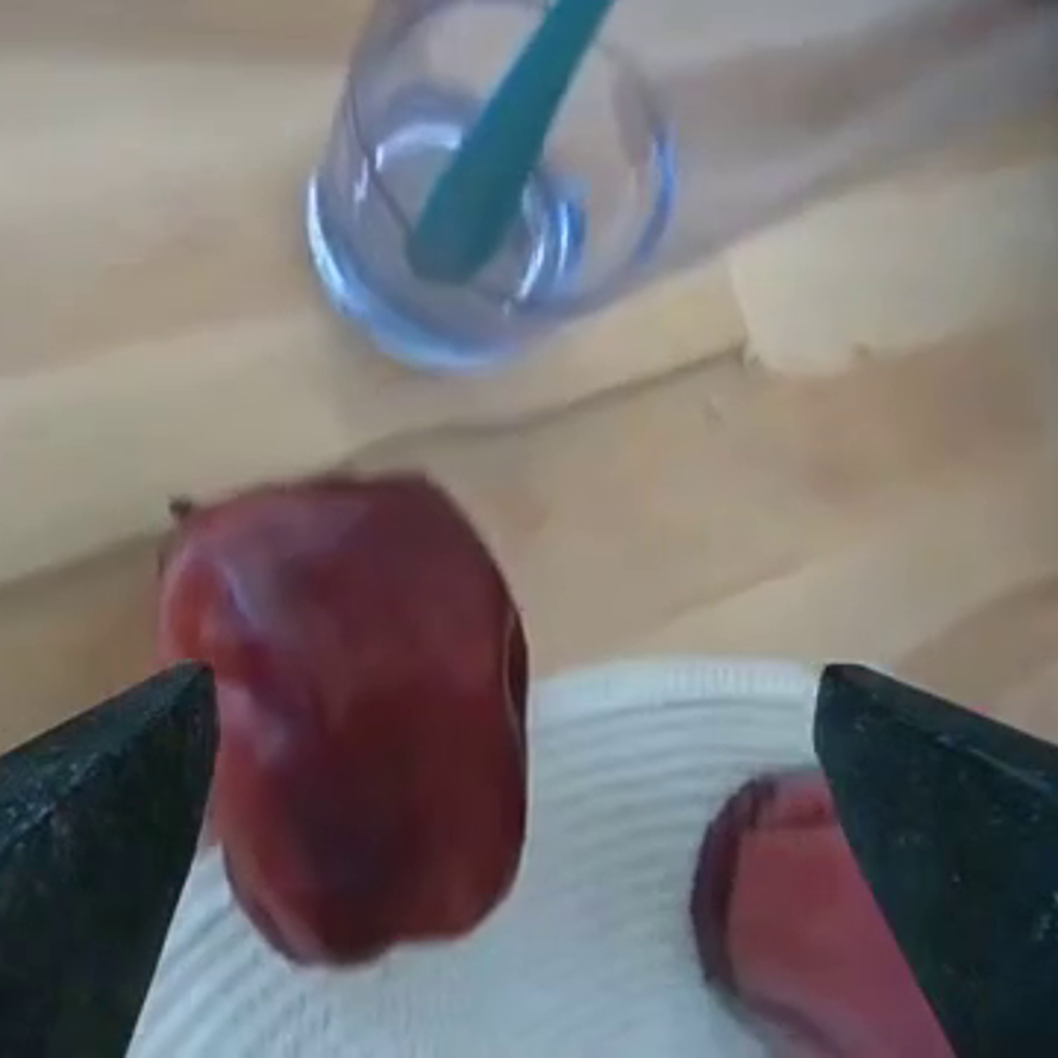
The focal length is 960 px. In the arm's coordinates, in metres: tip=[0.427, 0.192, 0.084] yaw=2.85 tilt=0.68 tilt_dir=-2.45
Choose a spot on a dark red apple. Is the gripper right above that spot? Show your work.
Dark red apple: pixel (345, 721)
Spot straight below the gripper: (402, 711)
Offset right in the picture ≈ -0.009 m
Offset up in the picture ≈ -0.002 m
Picture right, in the arm's axes = (cos(yaw), sin(yaw)) = (cos(2.85), sin(2.85)) = (-0.958, 0.287)
Picture up, in the arm's axes = (-sin(yaw), cos(yaw)) = (-0.287, -0.958)
Move = offset right × picture right + offset up × picture up = -0.009 × (-0.958, 0.287) + (-0.002) × (-0.287, -0.958) = (0.009, -0.001) m
Target = tip + move = (0.427, 0.192) + (0.009, -0.001) = (0.436, 0.191) m
Length of the move = √(0.009² + (-0.001)²) = 0.009 m
Lined up (within 0.02 m)? 0.009 < 0.02, so yes
